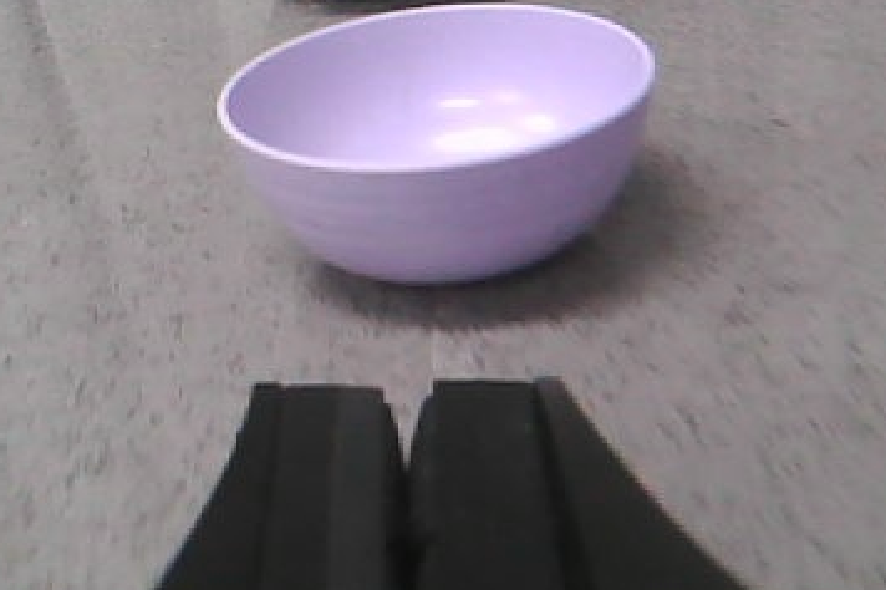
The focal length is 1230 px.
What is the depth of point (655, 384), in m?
0.319
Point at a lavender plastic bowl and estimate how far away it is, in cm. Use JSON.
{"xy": [436, 108], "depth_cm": 43.3}
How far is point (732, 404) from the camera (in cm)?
30.7
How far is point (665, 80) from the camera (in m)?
0.506
